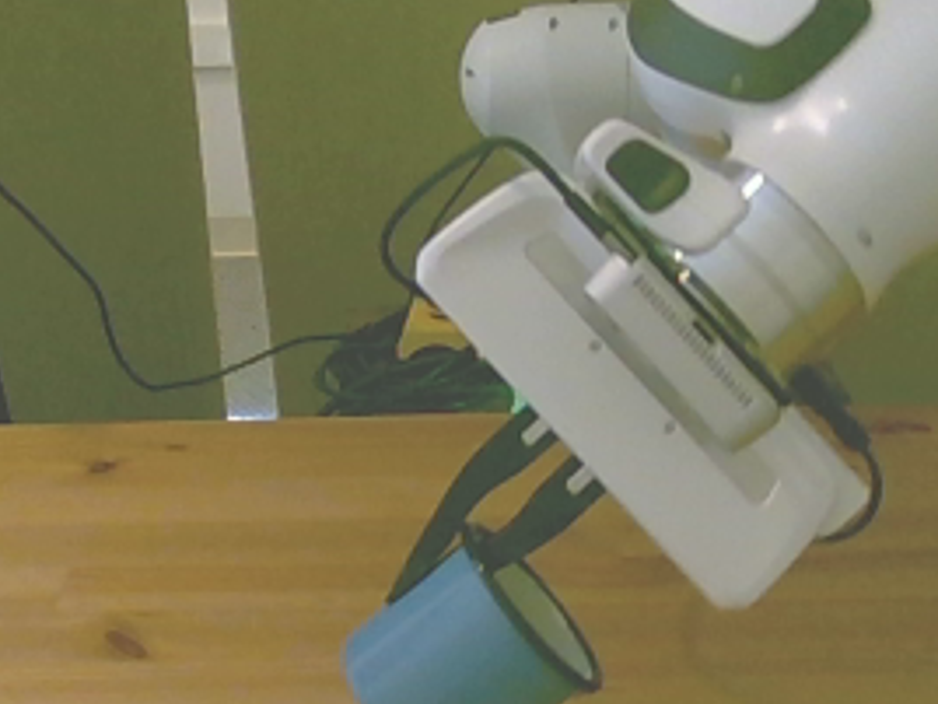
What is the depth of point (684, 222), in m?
0.536
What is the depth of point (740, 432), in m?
0.562
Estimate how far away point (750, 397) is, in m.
0.558
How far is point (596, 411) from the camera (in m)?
0.563
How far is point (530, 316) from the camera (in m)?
0.562
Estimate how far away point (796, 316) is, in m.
0.536
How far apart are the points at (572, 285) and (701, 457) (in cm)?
8.7
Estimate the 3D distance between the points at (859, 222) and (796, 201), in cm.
2.6
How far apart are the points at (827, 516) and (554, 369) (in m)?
0.126
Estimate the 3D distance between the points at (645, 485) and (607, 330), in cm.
6.5
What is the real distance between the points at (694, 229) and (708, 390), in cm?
6.7
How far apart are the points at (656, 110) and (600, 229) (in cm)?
9.1
